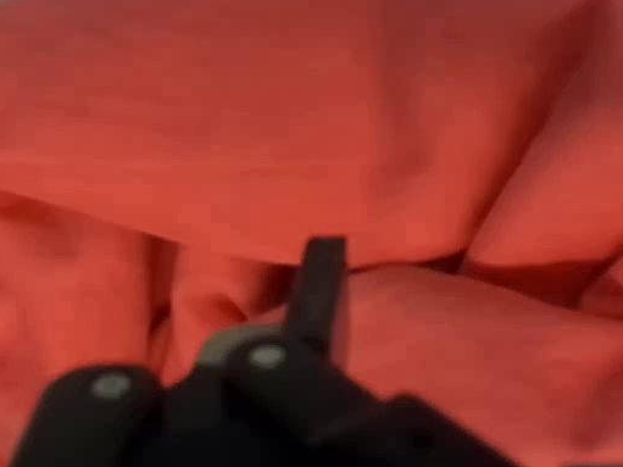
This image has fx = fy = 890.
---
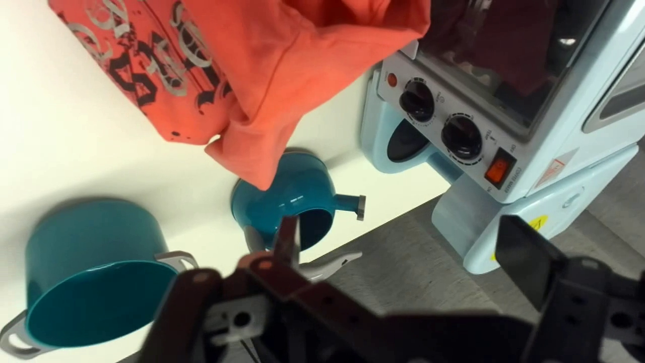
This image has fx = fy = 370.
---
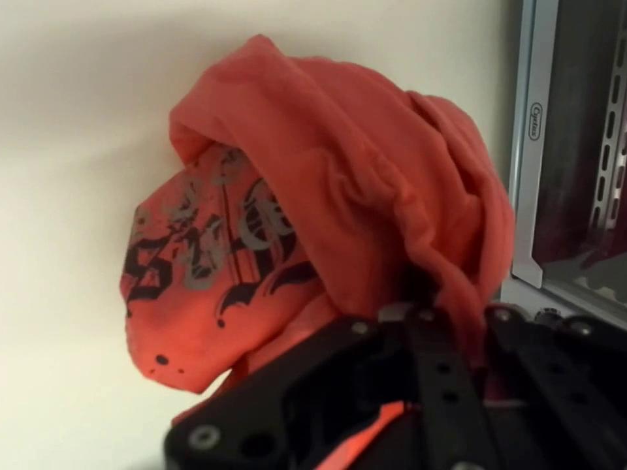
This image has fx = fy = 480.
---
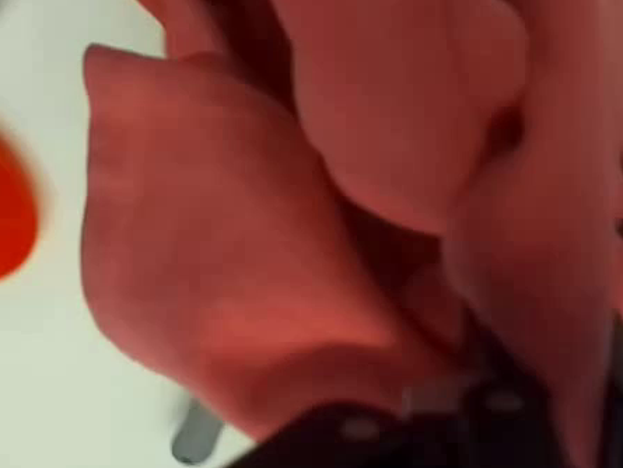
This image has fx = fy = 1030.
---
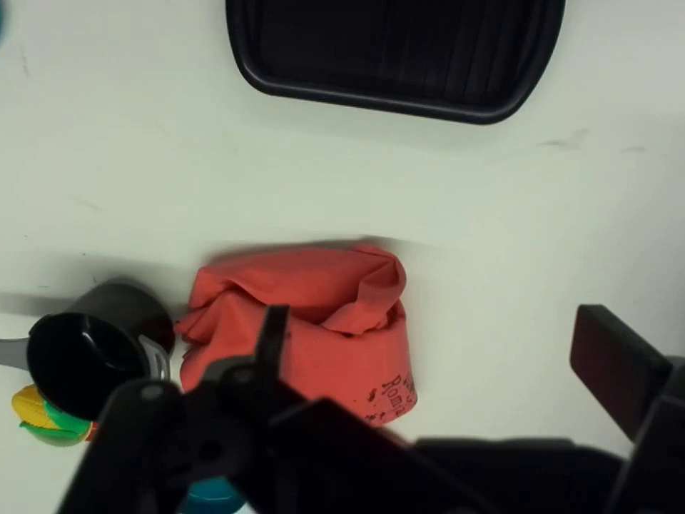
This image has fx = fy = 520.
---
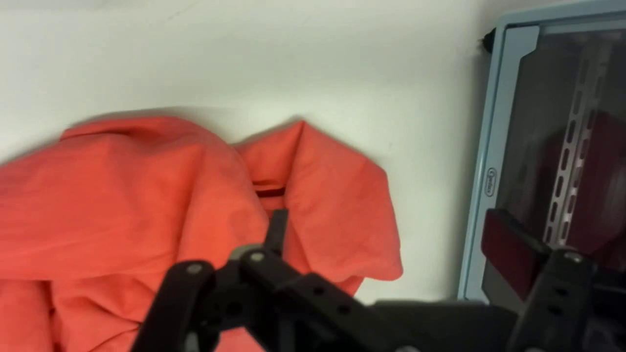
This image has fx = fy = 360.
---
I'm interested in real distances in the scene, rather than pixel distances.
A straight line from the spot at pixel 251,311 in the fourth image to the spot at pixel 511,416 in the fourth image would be 2in long.
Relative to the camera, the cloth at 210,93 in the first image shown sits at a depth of 9in.
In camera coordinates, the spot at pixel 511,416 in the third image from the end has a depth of 5in.
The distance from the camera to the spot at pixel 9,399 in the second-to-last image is 23in.
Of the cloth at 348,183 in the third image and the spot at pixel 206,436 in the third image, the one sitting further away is the cloth at 348,183 in the third image.
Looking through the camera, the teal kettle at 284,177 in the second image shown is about 16in away.
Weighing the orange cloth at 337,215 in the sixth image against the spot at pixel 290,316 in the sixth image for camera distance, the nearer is the spot at pixel 290,316 in the sixth image.
